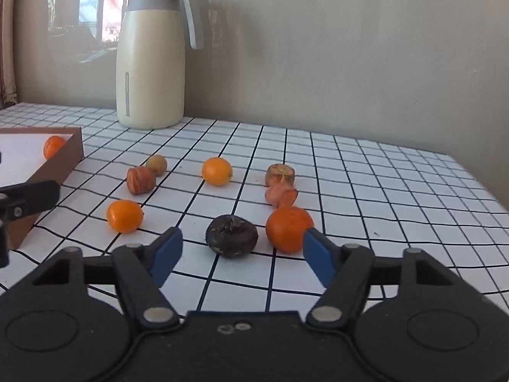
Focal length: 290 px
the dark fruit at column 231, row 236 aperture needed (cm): 4.2
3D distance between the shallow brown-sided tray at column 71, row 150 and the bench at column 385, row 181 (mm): 437
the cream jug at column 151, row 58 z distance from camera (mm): 442
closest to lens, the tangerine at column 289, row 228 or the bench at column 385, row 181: tangerine
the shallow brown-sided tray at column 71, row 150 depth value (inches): 12.8
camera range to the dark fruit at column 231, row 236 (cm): 22.4
